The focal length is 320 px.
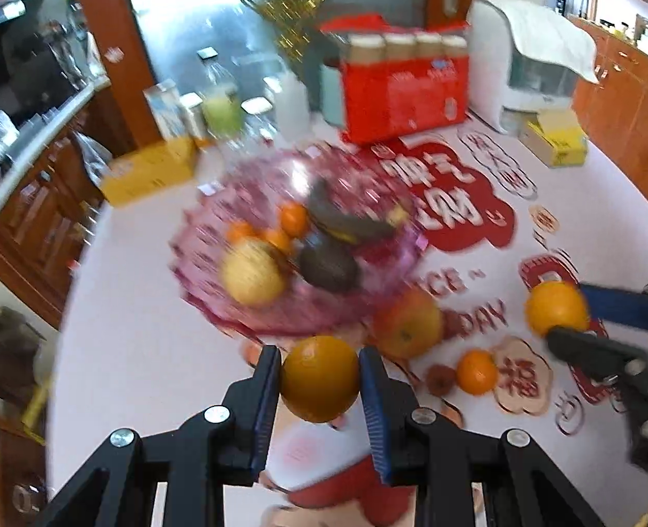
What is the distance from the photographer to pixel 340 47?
0.419m

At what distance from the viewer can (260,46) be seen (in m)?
0.544

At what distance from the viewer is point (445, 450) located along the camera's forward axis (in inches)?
2.52

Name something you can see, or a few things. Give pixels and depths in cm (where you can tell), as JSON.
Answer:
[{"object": "small tangerine", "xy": [476, 371], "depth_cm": 25.2}, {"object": "apple", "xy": [407, 323], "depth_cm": 27.0}, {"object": "small brownish fruit", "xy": [439, 380], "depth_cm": 26.2}, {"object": "blackened banana", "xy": [348, 222], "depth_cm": 34.9}, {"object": "yellow round fruit", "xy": [251, 279], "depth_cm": 29.4}, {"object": "pink glass fruit bowl", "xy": [213, 297]}]

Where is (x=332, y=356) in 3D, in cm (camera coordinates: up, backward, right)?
(-3.4, -11.3, 0.3)

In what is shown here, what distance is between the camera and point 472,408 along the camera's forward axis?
26.4 centimetres

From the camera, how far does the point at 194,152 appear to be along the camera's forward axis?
55.1 cm

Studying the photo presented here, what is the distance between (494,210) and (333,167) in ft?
0.811

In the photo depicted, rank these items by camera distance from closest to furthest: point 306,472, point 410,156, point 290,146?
point 306,472 < point 410,156 < point 290,146

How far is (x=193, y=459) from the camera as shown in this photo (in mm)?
59

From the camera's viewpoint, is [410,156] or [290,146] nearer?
[410,156]

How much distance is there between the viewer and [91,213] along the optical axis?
1.291 metres

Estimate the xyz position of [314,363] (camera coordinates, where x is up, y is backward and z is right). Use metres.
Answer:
(-0.036, -0.111, -0.003)

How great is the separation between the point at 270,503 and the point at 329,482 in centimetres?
5.8

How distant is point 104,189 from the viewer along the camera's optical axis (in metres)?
0.478

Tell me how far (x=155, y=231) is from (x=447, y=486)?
1.661 feet

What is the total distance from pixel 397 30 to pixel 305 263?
434mm

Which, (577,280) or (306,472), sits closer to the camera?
(306,472)
